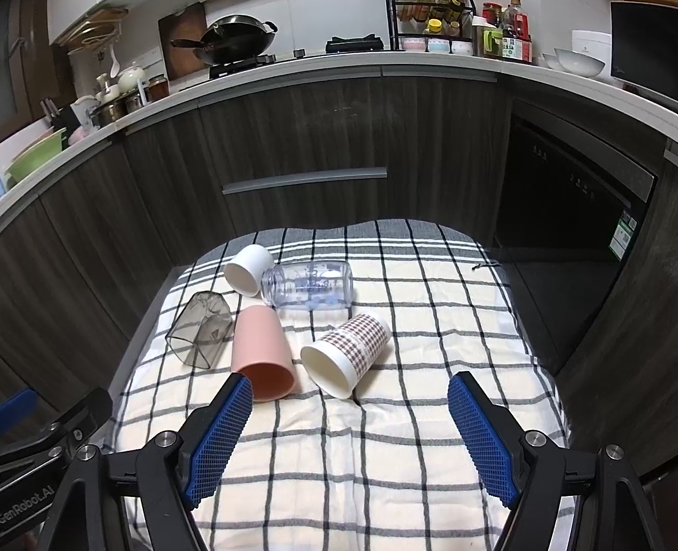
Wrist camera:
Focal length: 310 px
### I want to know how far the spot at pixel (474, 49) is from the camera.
85.1 cm

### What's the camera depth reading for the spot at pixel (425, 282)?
46.2 cm

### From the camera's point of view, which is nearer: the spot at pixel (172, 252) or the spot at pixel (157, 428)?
the spot at pixel (157, 428)

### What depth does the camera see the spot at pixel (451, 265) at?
48.7 cm

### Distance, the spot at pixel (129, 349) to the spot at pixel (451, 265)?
114.8 cm

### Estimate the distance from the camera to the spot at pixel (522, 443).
6.5 cm

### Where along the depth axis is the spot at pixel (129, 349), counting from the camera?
96.0 cm

